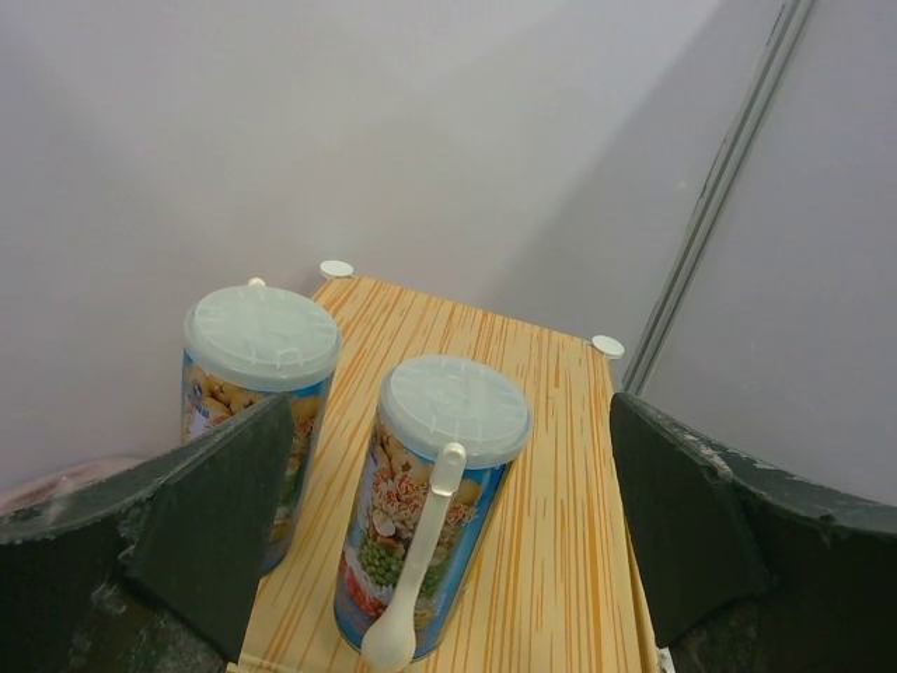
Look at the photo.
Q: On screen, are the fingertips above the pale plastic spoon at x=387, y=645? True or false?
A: true
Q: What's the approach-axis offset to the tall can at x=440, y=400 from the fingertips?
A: 1.7 inches
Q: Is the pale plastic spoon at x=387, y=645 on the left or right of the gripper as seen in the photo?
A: left
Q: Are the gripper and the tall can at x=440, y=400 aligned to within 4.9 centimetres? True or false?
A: false
